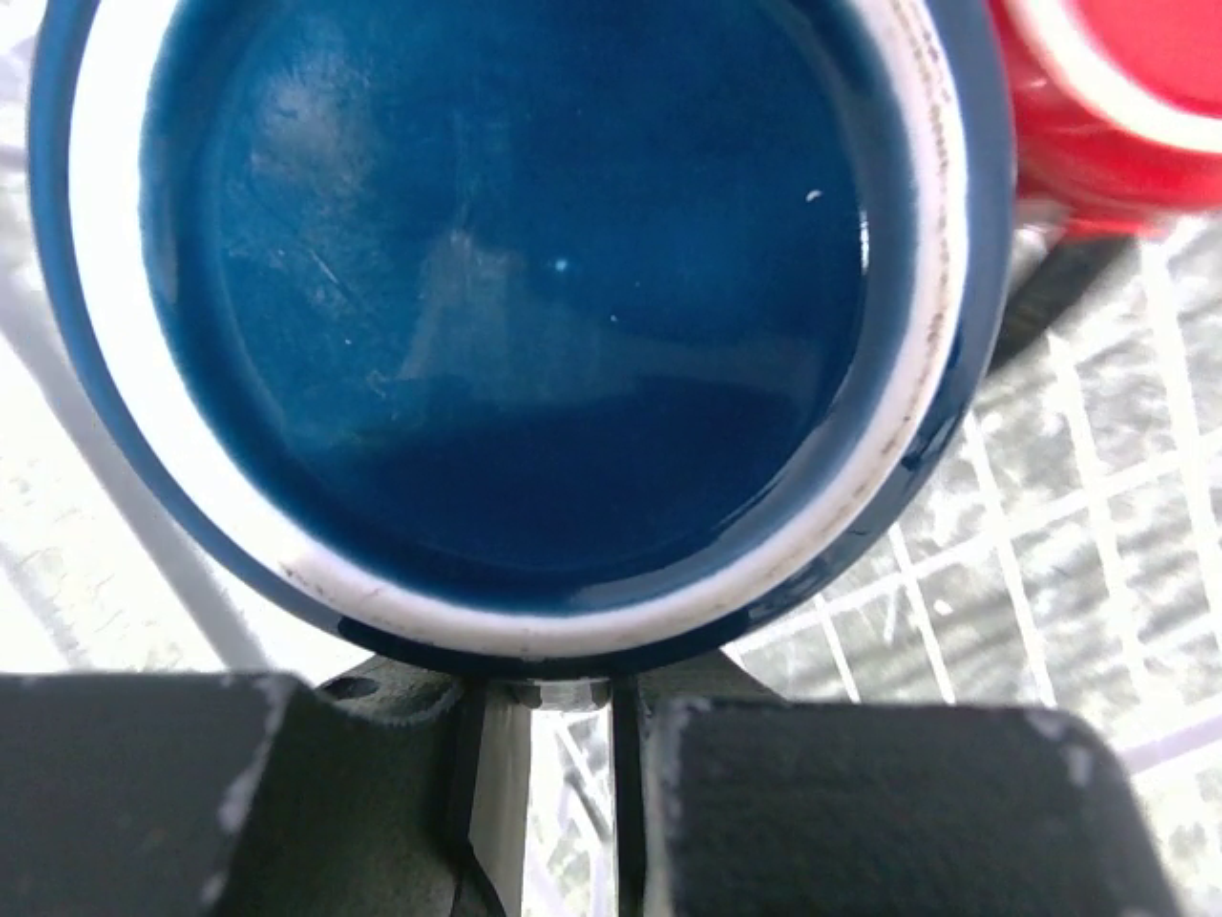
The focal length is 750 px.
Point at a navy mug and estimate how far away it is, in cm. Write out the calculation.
Pixel: (541, 333)
Edges: (65, 339), (991, 339)
Apparent size = 991 - 65 = 926 px
Physical size ≈ 9.1 cm
Depth = focal length · physical size / apparent size = 750 · 9.1 / 926 = 7.4 cm
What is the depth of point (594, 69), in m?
0.07
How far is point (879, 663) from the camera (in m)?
0.26
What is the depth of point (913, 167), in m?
0.07
